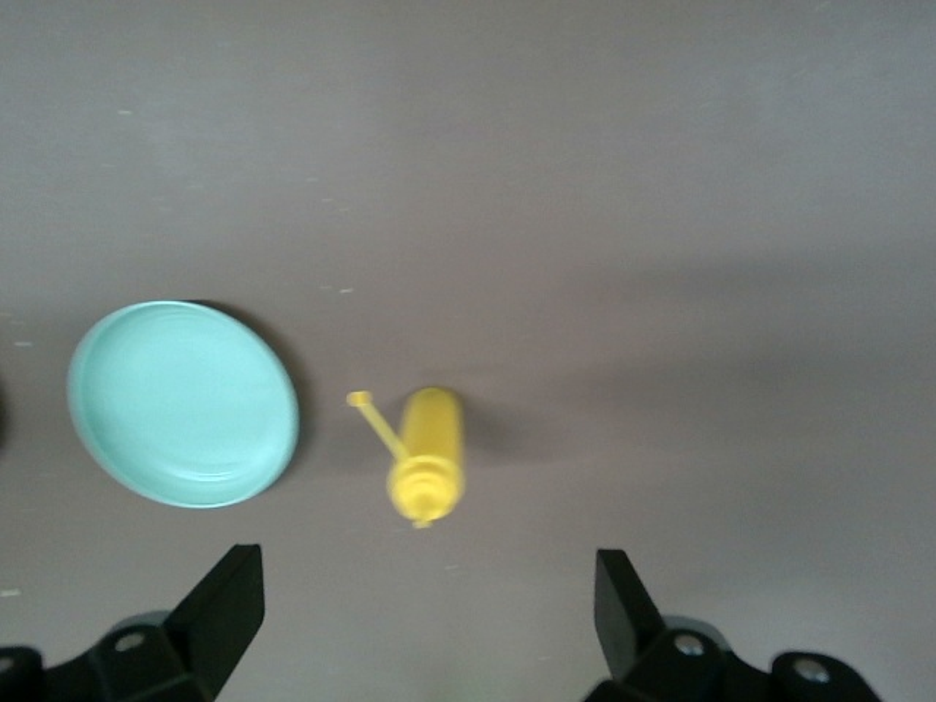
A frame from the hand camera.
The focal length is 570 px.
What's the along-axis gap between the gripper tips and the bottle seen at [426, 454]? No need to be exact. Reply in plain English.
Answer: The forward offset of the bottle seen at [426, 454] from the gripper's fingertips along the tool axis is 22 cm.
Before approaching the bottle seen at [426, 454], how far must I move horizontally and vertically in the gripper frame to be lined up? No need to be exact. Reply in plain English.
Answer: To line the gripper up with the bottle seen at [426, 454] in its own frame, it should move 2 cm left and 4 cm down.
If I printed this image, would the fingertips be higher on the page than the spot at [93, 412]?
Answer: No.
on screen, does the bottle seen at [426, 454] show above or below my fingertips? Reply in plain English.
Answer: In the shot, the bottle seen at [426, 454] is above the fingertips.
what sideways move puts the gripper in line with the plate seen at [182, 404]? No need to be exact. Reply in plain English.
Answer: The arm's lateral step to align the jaws with the plate seen at [182, 404] is 25 cm left.
